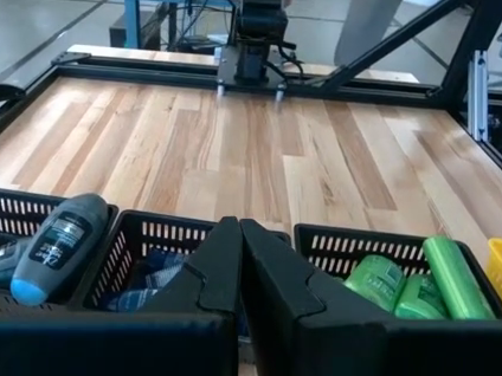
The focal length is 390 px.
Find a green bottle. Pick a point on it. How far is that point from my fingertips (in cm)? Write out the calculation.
Where the fingertips would meet: at (238, 244), depth ≈ 11.0 cm
Green bottle: at (467, 304), depth ≈ 28.9 cm
Ahead = object depth − fingertip depth = 28.9 − 11.0 = 17.9 cm
Right of the fingertips ≈ 19.1 cm
Down from the fingertips ≈ 7.8 cm
Distance = √(ahead² + right² + down²) = √(17.9² + 19.1² + 7.8²) = 27.3 cm
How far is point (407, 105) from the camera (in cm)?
71.9
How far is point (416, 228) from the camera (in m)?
0.447
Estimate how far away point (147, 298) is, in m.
0.294
